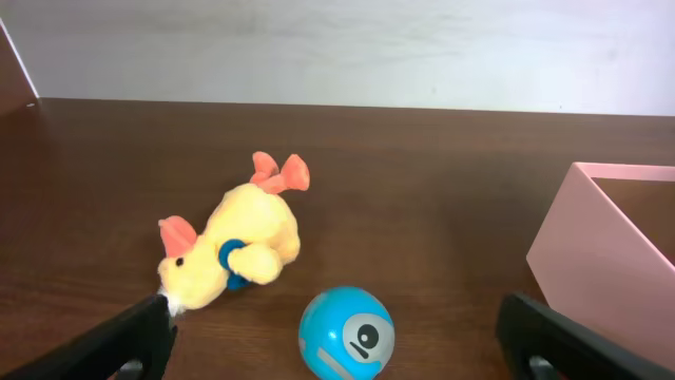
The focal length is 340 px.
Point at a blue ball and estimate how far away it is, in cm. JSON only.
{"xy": [345, 337], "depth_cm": 18.6}
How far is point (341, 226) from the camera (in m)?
0.342
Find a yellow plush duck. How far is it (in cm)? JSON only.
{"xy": [243, 249], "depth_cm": 24.4}
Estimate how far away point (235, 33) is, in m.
0.544
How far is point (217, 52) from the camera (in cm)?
56.2
